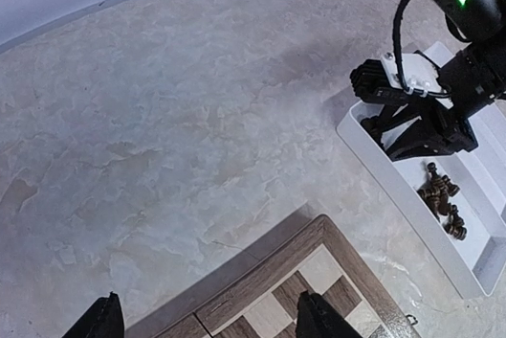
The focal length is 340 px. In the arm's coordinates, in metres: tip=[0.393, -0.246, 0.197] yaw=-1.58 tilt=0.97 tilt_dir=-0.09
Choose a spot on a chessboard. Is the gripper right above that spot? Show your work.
Chessboard: at (240, 333)
Going straight down, the gripper lands at: (185, 316)
Error right in the image ≈ 0.042 m
Error up in the image ≈ -0.016 m
Image right, in the arm's axes = (cos(yaw), sin(yaw)) = (cos(-1.58), sin(-1.58)) = (-0.009, -1.000)
Image up, in the arm's axes = (-sin(yaw), cos(yaw)) = (1.000, -0.009)
Move = error right × image right + error up × image up = 0.042 × (-0.009, -1.000) + (-0.016) × (1.000, -0.009) = (-0.016, -0.042) m
New position = tip + move = (0.393, -0.246) + (-0.016, -0.042) = (0.377, -0.288) m
Length of the move = √((-0.016)² + (-0.042)²) = 0.045 m
Lined up (within 0.02 m)? 0.045 ≥ 0.02, so no
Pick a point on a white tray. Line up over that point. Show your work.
White tray: at (466, 268)
Going straight down, the gripper lands at: (185, 316)
Error right in the image ≈ 0.284 m
Error up in the image ≈ 0.008 m
Image right, in the arm's axes = (cos(yaw), sin(yaw)) = (cos(-1.58), sin(-1.58)) = (-0.009, -1.000)
Image up, in the arm's axes = (-sin(yaw), cos(yaw)) = (1.000, -0.009)
Move = error right × image right + error up × image up = 0.284 × (-0.009, -1.000) + 0.008 × (1.000, -0.009) = (0.005, -0.284) m
New position = tip + move = (0.393, -0.246) + (0.005, -0.284) = (0.398, -0.530) m
Length of the move = √(0.005² + (-0.284)²) = 0.284 m
Lined up before moving (within 0.02 m)? 0.284 ≥ 0.02, so no
